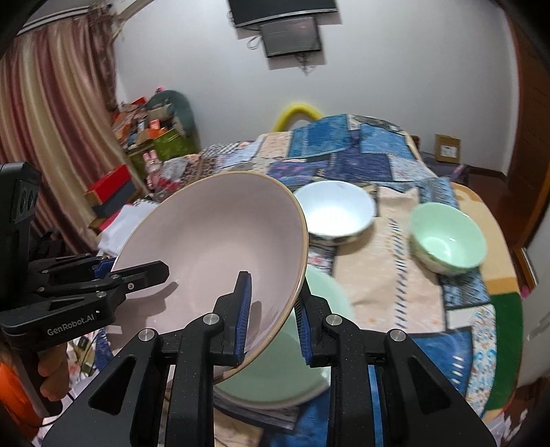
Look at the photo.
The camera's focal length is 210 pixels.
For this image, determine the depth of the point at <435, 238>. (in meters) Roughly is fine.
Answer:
0.28 meters
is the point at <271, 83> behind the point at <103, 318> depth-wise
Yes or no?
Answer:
yes
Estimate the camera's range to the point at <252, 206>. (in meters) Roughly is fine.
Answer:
0.16 meters
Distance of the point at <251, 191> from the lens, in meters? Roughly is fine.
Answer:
0.16 meters
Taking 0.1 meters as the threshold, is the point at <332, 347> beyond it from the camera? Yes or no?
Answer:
no
